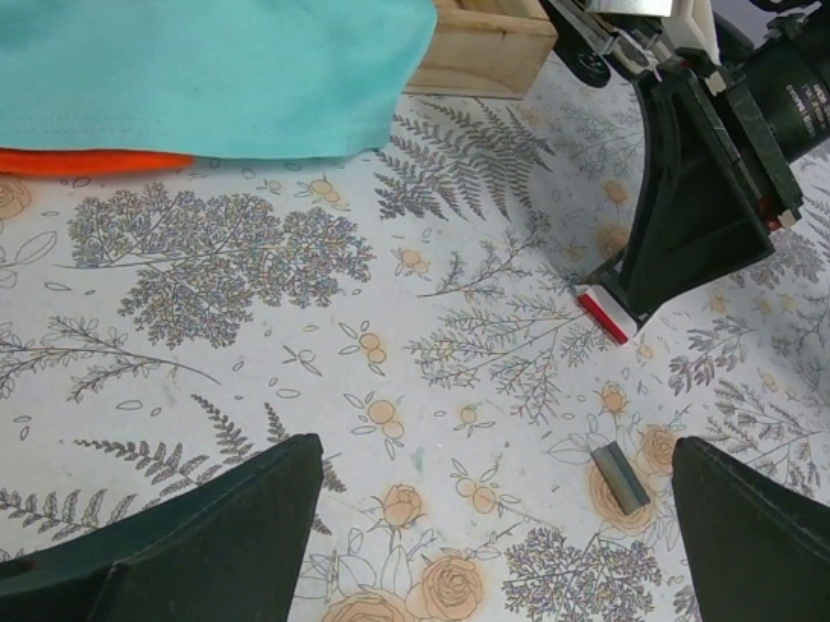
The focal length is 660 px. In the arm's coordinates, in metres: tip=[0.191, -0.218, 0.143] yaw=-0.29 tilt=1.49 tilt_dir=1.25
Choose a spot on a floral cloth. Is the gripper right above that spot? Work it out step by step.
Floral cloth: pixel (126, 327)
Going straight down, the gripper lands at: (354, 596)
Offset right in the picture ≈ -0.108 m
Offset up in the picture ≈ 0.091 m
Picture right, in the arm's axes = (cos(yaw), sin(yaw)) = (cos(-0.29), sin(-0.29)) = (0.958, -0.286)
Picture up, in the arm's axes = (-sin(yaw), cos(yaw)) = (0.286, 0.958)
Move = offset right · picture right + offset up · picture up = -0.108 · (0.958, -0.286) + 0.091 · (0.286, 0.958) = (-0.077, 0.118) m
Goal = tip + move = (0.191, -0.218) + (-0.077, 0.118) = (0.114, -0.100) m
Distance to move = √((-0.077)² + 0.118²) = 0.141 m
Lined up (within 0.02 m)? 0.141 ≥ 0.02, so no
